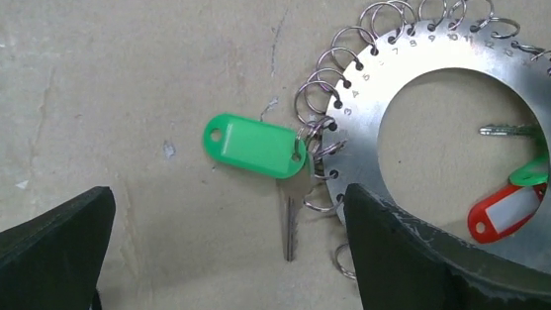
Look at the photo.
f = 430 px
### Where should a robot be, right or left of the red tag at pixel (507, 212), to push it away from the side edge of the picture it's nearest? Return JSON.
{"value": "right"}

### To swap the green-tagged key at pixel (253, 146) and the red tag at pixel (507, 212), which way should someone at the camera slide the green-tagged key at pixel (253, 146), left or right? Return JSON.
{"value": "right"}

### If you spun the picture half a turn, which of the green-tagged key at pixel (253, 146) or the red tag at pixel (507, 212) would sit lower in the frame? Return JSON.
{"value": "the green-tagged key"}

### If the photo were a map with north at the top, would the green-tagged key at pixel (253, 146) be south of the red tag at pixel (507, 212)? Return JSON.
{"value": "no"}

